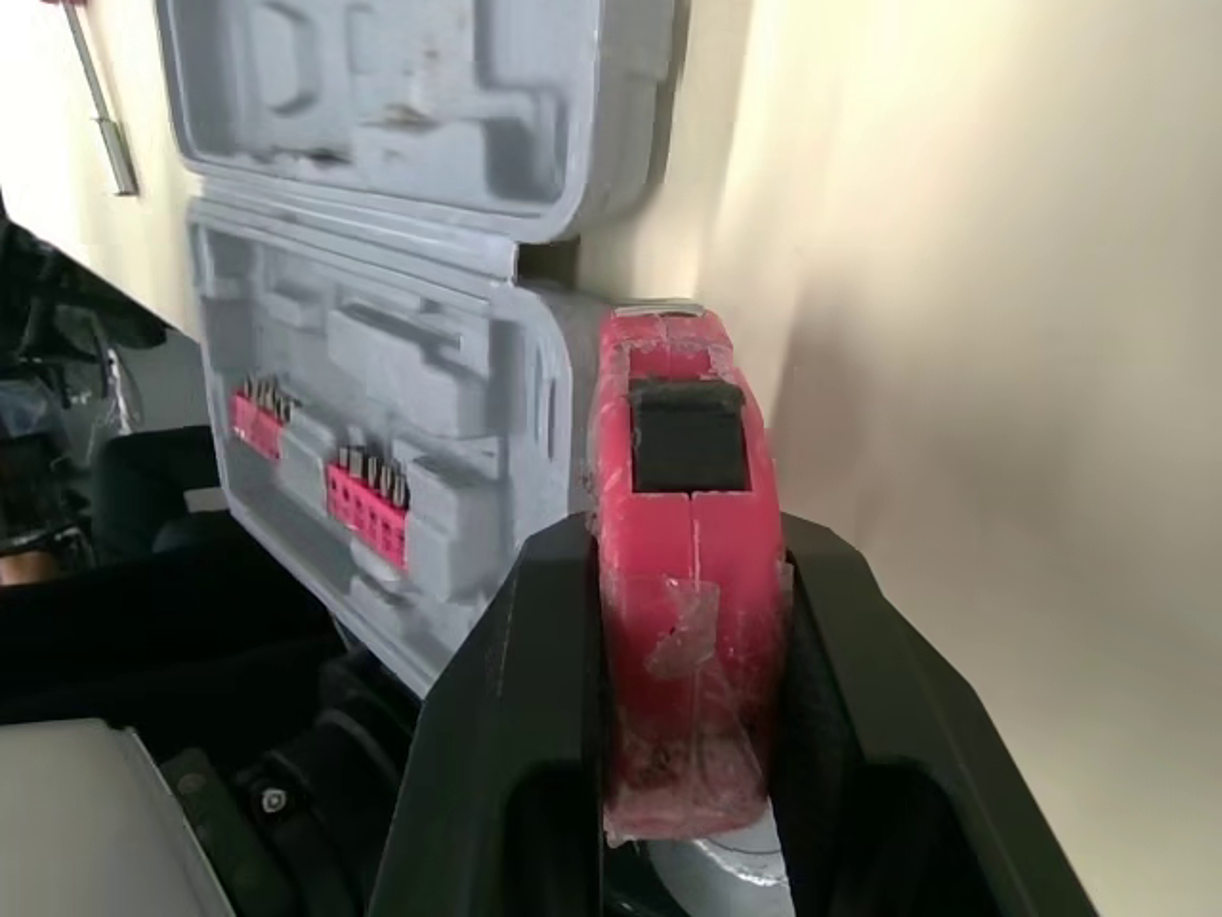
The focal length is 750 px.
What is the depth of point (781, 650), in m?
0.068
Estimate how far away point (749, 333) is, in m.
0.127
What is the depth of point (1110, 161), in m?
0.088
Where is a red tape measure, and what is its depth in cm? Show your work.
Position in the image: (684, 553)
Endpoints: (599, 575), (786, 570)
Apparent span = sqrt((786 - 599)**2 + (575 - 570)**2) = 187 px
Actual span ~ 1.7 cm
Distance = focal length * actual span / apparent span = 750 * 1.7 / 187 = 6.8 cm
